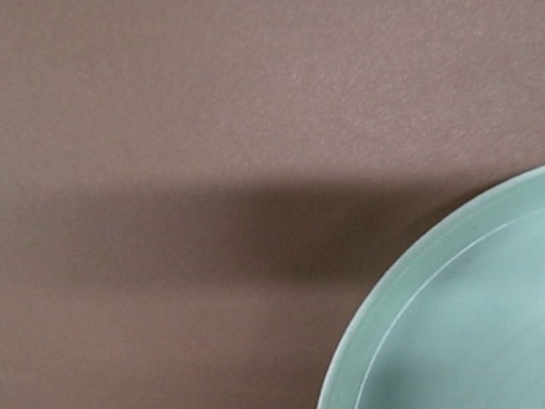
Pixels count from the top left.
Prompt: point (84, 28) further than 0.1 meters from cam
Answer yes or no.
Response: yes

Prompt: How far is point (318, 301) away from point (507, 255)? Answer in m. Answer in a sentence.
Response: Point (318, 301) and point (507, 255) sit about 0.055 meters from each other.

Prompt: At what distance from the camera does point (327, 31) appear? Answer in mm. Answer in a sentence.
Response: The estimated depth of point (327, 31) from the camera is 157 millimeters.

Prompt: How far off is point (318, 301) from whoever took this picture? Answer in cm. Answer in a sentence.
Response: Point (318, 301) sits 16.4 centimeters from the camera.

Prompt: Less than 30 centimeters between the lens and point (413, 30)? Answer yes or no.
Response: yes

